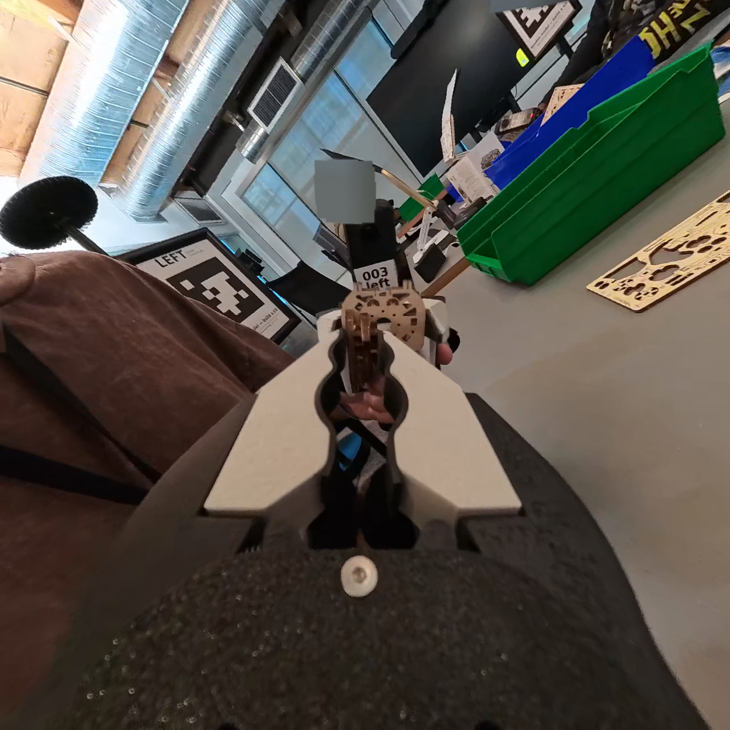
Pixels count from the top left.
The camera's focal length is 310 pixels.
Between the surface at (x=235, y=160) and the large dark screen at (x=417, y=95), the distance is 2.81 metres.
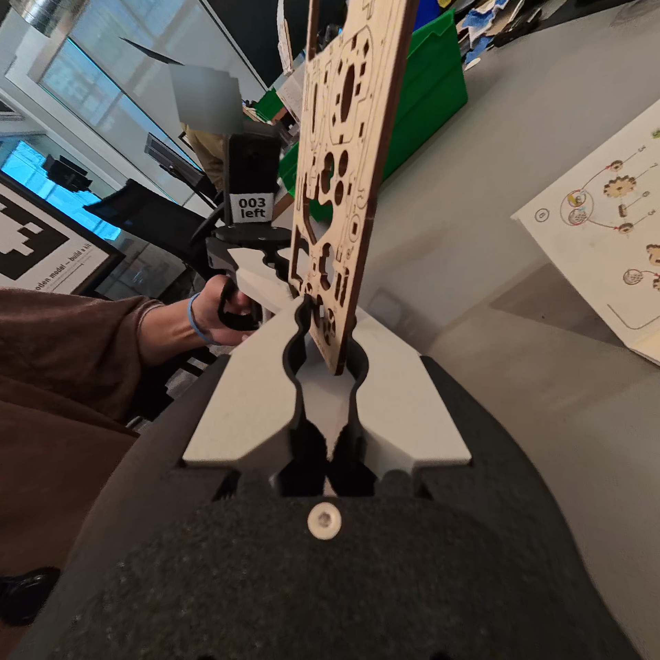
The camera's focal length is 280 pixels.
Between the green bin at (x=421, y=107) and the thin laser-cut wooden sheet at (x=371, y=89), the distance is 0.41 metres.
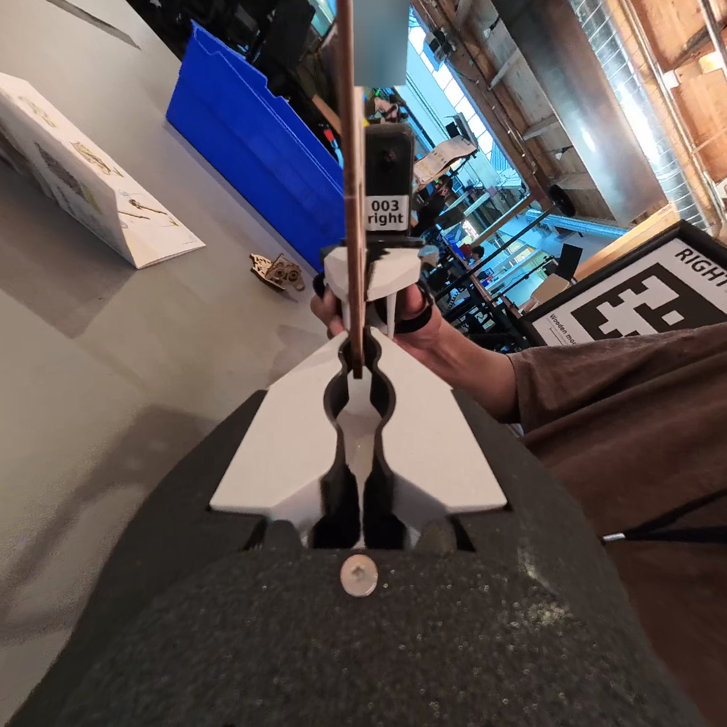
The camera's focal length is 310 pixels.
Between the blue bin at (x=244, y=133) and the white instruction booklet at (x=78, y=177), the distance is 0.31 metres.
